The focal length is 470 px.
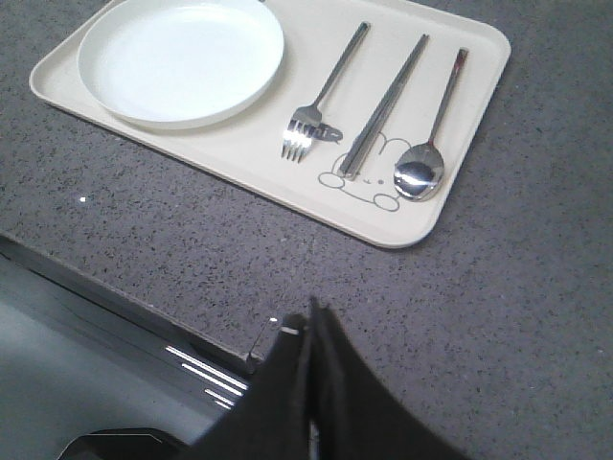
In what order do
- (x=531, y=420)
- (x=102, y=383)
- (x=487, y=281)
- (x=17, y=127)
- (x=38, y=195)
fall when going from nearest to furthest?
(x=531, y=420)
(x=487, y=281)
(x=38, y=195)
(x=17, y=127)
(x=102, y=383)

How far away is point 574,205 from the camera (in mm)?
359

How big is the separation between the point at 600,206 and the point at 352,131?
0.196 metres

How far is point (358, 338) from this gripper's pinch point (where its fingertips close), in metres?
0.200

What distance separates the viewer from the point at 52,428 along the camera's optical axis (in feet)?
3.115

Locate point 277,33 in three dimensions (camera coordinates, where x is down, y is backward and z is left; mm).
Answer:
(-170, -435, 24)

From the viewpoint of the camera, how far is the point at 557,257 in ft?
1.104

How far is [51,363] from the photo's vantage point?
96.3 centimetres

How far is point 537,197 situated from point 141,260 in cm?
29.9

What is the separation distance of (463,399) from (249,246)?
17.2 cm

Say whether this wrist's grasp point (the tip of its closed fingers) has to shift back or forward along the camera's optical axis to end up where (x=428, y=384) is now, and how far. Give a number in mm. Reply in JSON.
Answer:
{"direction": "forward", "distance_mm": 177}

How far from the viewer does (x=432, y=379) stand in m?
0.295

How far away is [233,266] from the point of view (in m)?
0.336

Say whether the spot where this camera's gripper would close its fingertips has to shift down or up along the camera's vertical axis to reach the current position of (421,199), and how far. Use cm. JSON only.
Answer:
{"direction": "up", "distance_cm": 4.6}

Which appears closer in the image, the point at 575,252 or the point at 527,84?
the point at 575,252

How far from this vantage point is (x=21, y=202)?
0.366 meters

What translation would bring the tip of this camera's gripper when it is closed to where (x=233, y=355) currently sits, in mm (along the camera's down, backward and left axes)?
(56, -190, 48)

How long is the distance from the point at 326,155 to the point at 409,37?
165mm

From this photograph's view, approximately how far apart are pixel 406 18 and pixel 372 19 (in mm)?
34

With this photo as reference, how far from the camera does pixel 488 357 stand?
301mm

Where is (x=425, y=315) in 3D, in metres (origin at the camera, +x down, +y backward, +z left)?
(0.065, -0.316, -0.082)

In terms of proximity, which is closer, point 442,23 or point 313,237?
point 313,237

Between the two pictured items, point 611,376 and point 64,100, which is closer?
point 611,376

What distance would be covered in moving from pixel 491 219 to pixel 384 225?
0.264ft

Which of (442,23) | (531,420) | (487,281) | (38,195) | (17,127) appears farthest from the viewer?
(442,23)

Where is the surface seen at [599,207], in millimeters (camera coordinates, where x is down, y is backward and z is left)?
(-9, -357, -222)

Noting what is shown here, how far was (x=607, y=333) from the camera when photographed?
0.307 m
